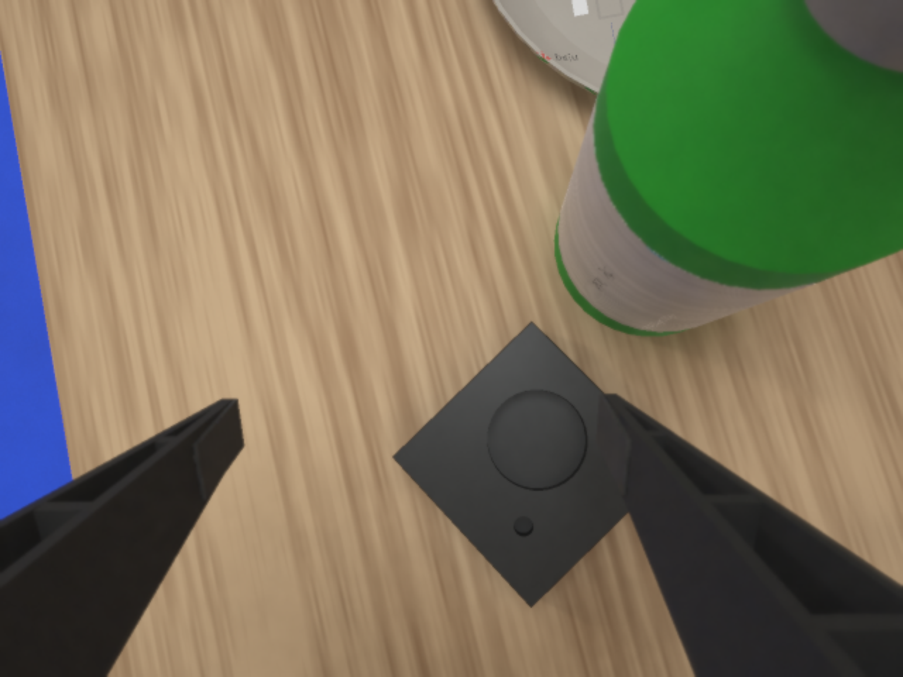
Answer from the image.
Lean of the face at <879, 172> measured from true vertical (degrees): 34
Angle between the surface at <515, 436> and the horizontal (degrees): 0
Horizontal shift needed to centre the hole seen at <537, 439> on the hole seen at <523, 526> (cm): 3
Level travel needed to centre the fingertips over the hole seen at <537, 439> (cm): 3
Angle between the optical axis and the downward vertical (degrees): 8
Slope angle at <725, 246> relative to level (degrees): 56
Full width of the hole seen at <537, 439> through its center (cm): 3
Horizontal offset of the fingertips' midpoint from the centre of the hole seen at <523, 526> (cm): 4
